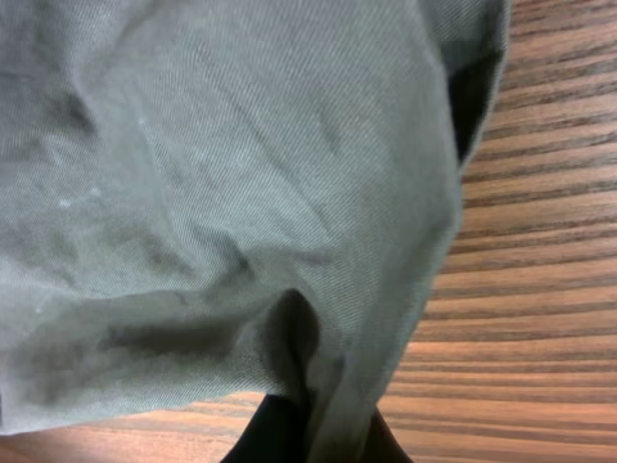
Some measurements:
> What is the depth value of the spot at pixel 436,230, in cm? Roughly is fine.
9 cm
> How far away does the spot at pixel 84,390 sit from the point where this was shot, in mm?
158 mm
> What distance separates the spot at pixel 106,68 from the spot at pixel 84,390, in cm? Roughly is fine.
13 cm
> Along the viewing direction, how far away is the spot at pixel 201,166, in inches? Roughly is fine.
4 in
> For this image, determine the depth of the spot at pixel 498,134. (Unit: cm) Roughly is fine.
8 cm
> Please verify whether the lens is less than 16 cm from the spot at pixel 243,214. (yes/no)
yes
